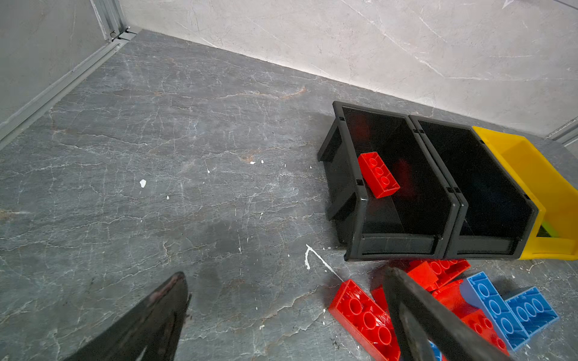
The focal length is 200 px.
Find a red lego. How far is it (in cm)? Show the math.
Position in the image: (378, 177)
Edge pixels: (362, 153), (389, 195)
Size in the image = √((389 - 362)² + (195 - 153)²) = 50 px
True size ≈ 6.8 cm
Depth = focal length × true size / size in the image = 200 × 6.8 / 50 = 27.2 cm
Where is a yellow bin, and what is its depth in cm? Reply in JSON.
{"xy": [512, 153], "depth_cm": 35.7}
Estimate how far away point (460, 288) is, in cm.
24.2
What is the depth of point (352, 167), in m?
0.212
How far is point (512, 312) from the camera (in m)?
0.225
